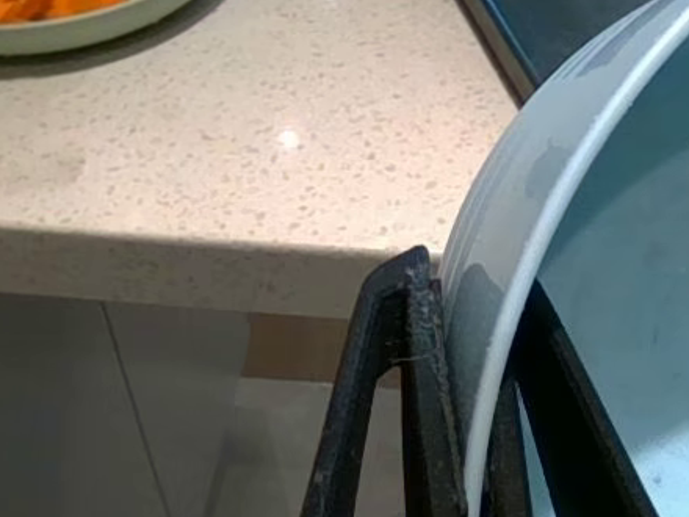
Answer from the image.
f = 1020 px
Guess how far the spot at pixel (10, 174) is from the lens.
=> ~41.3 centimeters
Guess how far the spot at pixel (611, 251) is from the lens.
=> ~20.7 centimeters
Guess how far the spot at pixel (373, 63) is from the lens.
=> ~46.2 centimeters
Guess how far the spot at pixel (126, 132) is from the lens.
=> ~43.2 centimeters
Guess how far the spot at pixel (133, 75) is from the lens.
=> ~46.1 centimeters
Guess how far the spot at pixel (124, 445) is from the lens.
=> ~84.3 centimeters
